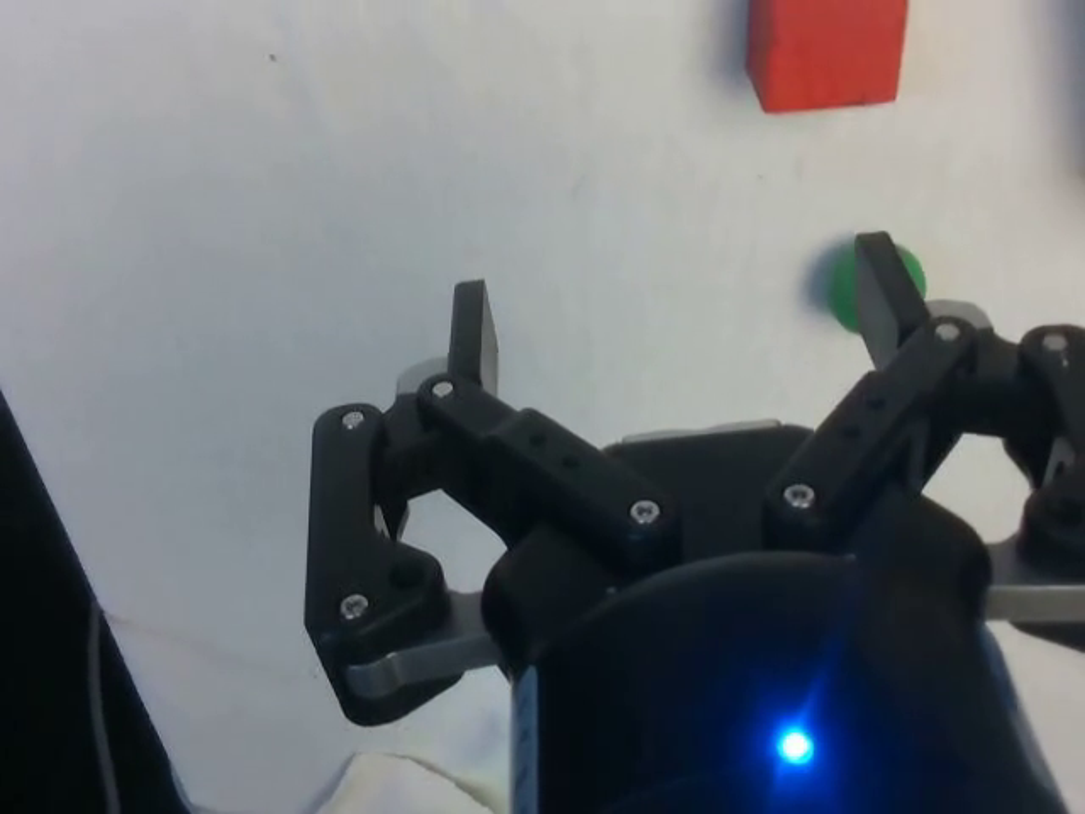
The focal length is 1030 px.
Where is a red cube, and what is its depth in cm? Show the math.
Location: (819, 55)
Edge pixels: (748, 55), (901, 55)
Apparent size = 901 - 748 = 153 px
Real size: about 5.8 cm
Distance from the camera = focal length * real size / apparent size = 1030 * 5.8 / 153 = 39.0 cm
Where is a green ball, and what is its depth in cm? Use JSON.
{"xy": [841, 292], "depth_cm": 46.9}
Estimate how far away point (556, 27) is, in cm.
42.3
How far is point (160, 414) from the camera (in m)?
0.549
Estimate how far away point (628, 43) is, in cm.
42.7
